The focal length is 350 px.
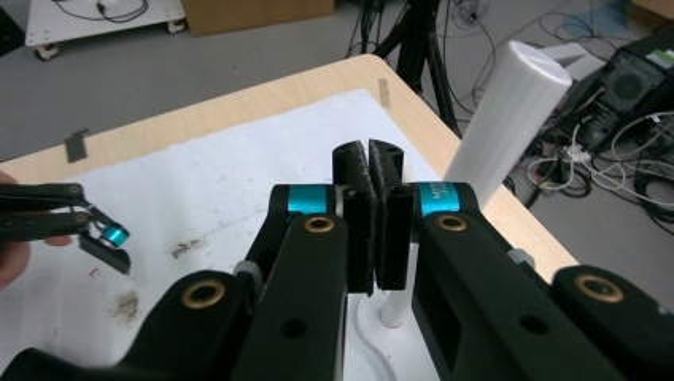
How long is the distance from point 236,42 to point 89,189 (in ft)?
5.029

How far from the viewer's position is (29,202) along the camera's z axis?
0.749 feet

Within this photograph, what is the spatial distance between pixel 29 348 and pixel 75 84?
162.3 centimetres

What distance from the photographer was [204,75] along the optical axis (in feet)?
5.073

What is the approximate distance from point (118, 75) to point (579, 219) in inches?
76.56

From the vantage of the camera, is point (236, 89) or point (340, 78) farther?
point (236, 89)

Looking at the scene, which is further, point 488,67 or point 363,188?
point 488,67

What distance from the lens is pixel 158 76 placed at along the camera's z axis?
1528mm

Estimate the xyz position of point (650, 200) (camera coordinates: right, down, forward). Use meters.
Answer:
(1.106, 0.034, 1.201)

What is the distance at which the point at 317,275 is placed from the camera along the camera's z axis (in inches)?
2.43

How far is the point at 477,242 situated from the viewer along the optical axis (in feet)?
0.231

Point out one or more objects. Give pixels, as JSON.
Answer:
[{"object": "post", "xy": [507, 111]}]

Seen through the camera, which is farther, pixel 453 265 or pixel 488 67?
pixel 488 67

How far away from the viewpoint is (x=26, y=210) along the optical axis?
0.230 meters

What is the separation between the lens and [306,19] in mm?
1825

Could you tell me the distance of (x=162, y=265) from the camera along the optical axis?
32.5 cm

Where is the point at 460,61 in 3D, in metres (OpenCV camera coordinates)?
(0.623, -0.653, 1.722)

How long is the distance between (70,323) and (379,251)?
1.064ft
